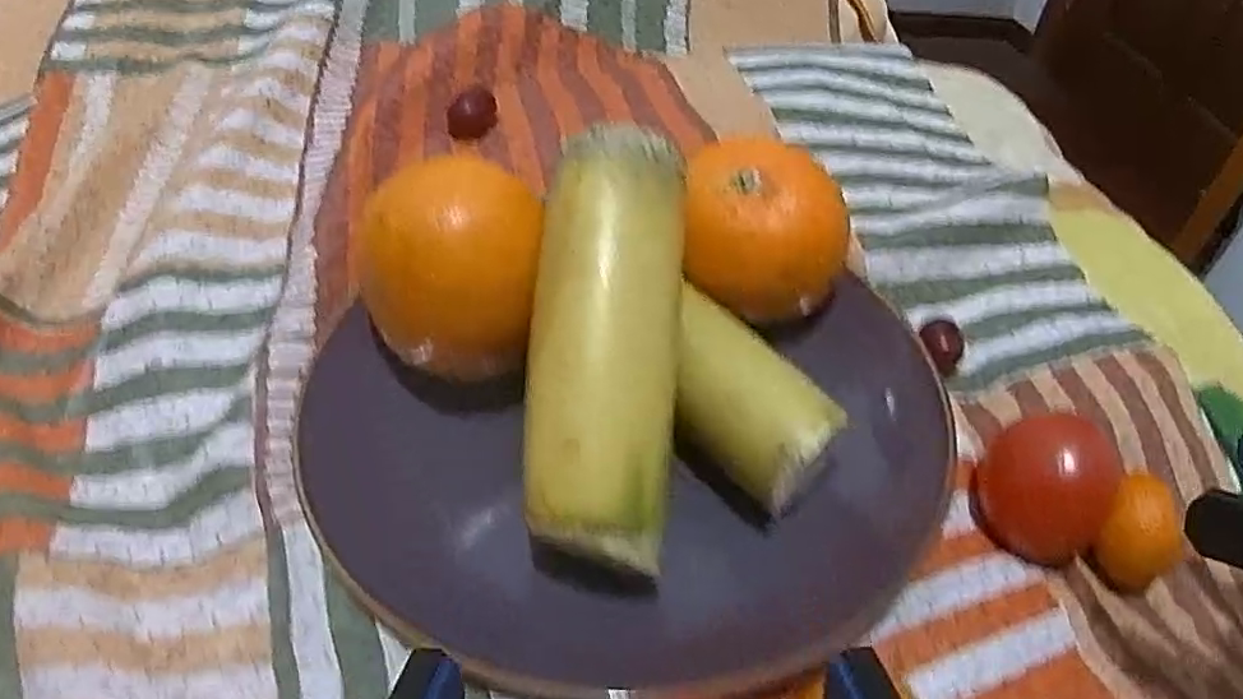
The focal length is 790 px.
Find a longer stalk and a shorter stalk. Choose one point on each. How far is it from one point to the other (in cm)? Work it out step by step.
Longer stalk: at (601, 339), depth ≈ 18.5 cm
Shorter stalk: at (747, 397), depth ≈ 20.3 cm
Offset in the image plane ≈ 3.9 cm
Depth offset = 20.3 - 18.5 = 1.8 cm
Straight-line distance = sqrt(offset in the image plane^2 + depth offset^2) = sqrt(3.9^2 + 1.8^2) = 4.3 cm
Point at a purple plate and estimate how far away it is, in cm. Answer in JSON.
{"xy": [442, 537], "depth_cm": 20.3}
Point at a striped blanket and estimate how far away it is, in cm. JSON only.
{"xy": [72, 359], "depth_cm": 22.9}
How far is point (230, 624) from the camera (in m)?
0.184
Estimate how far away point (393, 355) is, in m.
0.232
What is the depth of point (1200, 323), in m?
0.359
